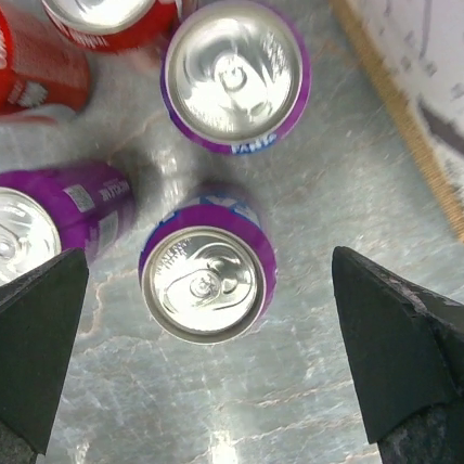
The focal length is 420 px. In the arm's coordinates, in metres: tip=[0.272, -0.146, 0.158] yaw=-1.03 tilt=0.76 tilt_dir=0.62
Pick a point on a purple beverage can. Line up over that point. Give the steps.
Purple beverage can: pixel (208, 263)
Where the gripper would land: (213, 240)
Error right in the picture ≈ -0.003 m
Error up in the picture ≈ -0.010 m
Picture right, in the arm's axes = (cos(yaw), sin(yaw)) = (cos(-1.03), sin(-1.03)) = (0.515, -0.857)
Picture up, in the arm's axes = (-sin(yaw), cos(yaw)) = (0.857, 0.515)
Move = error right × picture right + error up × picture up = -0.003 × (0.515, -0.857) + (-0.010) × (0.857, 0.515) = (-0.010, -0.003) m
Goal = tip + move = (0.272, -0.146) + (-0.010, -0.003) = (0.262, -0.149) m
Distance to move = √((-0.010)² + (-0.003)²) = 0.010 m
Already lined up (within 0.02 m)? 0.010 < 0.02, so yes
